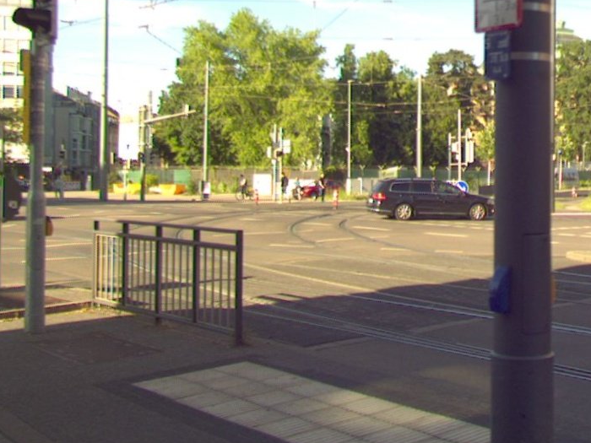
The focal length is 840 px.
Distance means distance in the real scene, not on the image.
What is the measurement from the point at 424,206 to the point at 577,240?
8.52m

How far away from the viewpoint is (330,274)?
13079 mm

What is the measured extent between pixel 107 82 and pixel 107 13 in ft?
14.4

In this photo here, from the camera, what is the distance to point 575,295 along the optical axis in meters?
10.2

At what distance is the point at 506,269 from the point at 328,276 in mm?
2908

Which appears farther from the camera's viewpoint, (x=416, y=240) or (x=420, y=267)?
(x=416, y=240)

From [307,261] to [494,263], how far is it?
3282mm

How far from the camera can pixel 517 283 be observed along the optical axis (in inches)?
454

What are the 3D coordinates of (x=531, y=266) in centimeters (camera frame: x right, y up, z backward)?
(399, -77, -1395)

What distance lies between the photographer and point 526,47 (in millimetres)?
3236

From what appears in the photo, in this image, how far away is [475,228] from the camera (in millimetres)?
25890

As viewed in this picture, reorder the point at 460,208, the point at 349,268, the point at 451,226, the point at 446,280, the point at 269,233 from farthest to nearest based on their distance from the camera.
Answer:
the point at 460,208
the point at 451,226
the point at 269,233
the point at 349,268
the point at 446,280

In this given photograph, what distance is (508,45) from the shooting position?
10.6 feet

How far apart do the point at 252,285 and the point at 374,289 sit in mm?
1786

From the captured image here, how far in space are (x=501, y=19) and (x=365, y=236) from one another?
729 inches

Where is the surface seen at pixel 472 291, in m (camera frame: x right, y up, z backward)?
(2.34, -0.91, -11.05)

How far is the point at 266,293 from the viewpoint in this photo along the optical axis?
11277 millimetres

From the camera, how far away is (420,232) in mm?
23815

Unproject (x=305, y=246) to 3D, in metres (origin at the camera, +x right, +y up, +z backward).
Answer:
(0.27, -0.52, -18.24)

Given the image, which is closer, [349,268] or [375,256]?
[349,268]

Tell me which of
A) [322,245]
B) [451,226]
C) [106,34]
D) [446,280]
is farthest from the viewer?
[106,34]

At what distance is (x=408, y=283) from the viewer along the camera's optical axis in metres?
11.6

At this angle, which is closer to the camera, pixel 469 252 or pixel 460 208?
pixel 469 252
